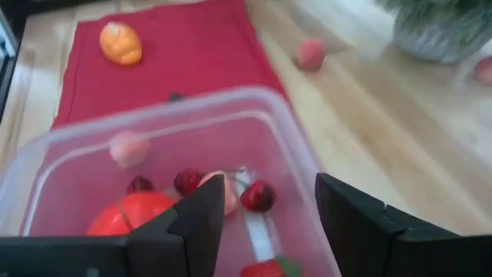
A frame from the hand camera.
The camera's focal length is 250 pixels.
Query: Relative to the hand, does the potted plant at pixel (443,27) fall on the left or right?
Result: right
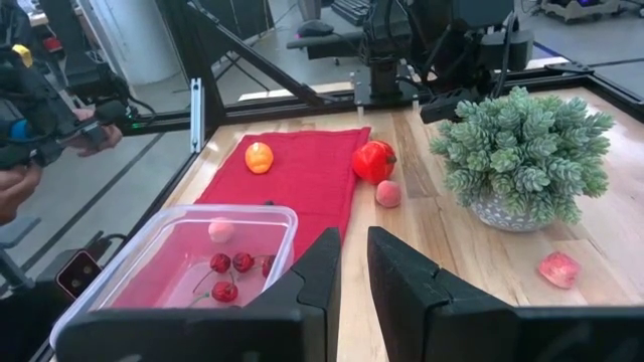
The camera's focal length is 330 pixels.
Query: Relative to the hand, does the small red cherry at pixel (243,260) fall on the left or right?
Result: left
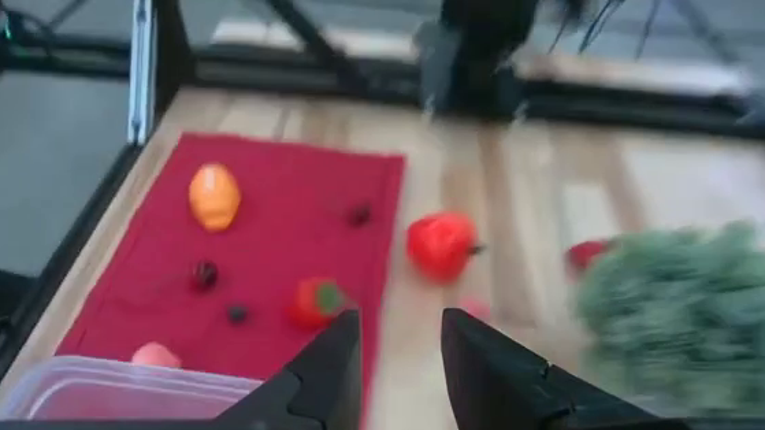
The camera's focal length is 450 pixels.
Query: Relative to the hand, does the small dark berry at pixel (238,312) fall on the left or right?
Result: left
